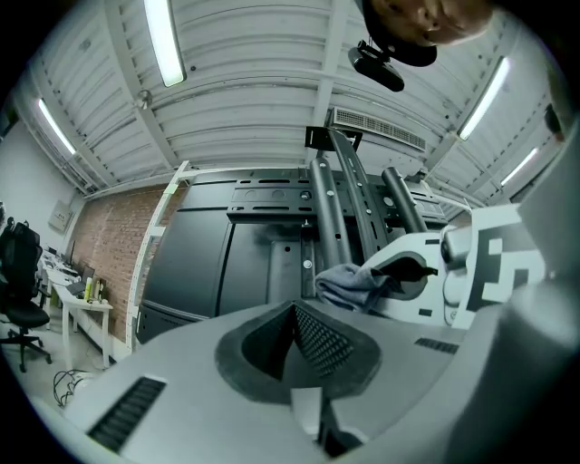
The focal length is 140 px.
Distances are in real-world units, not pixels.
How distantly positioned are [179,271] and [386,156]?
6.453ft

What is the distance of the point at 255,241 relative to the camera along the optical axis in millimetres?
350

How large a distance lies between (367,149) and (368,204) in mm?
1423

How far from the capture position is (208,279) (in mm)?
297

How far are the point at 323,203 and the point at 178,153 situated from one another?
254.3 centimetres

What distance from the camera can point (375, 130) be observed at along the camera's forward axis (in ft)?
3.468

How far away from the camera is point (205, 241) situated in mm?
350

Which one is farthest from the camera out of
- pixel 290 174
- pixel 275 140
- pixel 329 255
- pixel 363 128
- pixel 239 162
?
pixel 239 162

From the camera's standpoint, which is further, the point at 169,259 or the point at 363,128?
the point at 363,128

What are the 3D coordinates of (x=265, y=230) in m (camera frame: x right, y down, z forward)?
(-0.071, -0.007, 0.366)

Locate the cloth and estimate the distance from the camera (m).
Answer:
[349,282], 0.120 m

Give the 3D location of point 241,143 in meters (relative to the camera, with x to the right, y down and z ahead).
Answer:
(-0.657, -1.188, 1.567)

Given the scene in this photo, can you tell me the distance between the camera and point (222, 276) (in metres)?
0.301

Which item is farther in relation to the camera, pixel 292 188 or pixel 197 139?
pixel 197 139

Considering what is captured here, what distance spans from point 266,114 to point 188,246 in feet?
5.396

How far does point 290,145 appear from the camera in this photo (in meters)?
1.598

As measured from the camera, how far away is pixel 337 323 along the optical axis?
6.6 centimetres

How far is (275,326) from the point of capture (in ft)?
0.266
